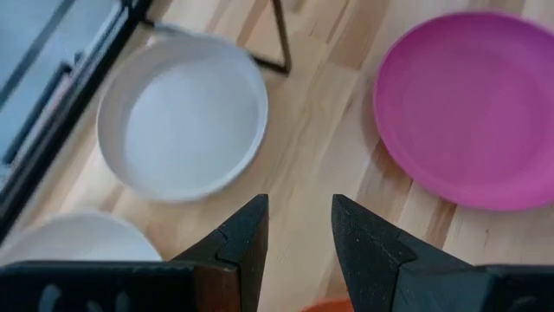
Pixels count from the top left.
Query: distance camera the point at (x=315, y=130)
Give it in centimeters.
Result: The camera is 29.4 cm from the point at (x=315, y=130).
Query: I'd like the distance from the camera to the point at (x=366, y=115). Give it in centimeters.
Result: About 29.1 cm.
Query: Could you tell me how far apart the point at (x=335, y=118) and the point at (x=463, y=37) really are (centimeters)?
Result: I get 15.8 cm.
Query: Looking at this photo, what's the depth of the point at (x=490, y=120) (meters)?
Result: That's 0.274 m.
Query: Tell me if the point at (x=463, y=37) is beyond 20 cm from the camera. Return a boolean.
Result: true
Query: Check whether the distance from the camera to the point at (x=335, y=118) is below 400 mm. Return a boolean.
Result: true
